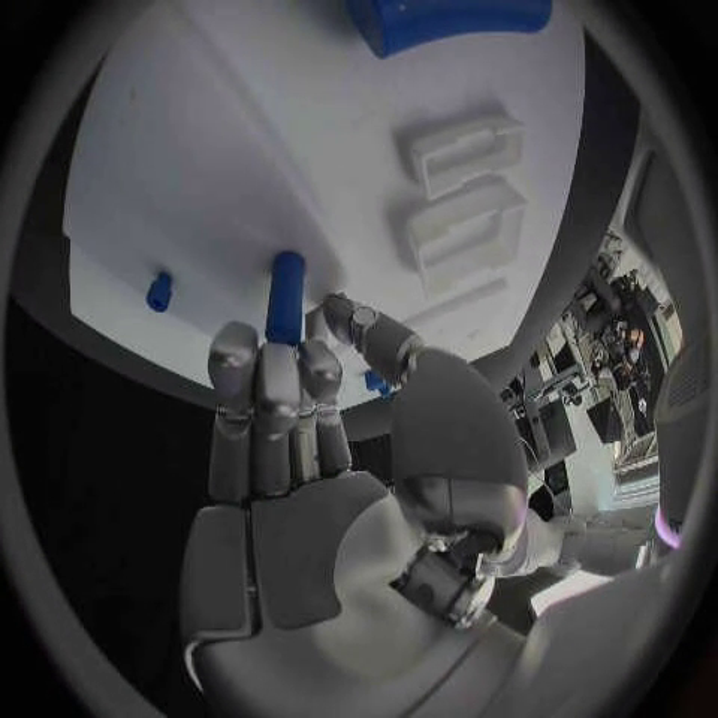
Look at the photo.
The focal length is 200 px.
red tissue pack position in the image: Not in this picture.
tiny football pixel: Not in view.
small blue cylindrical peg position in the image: <284, 296>
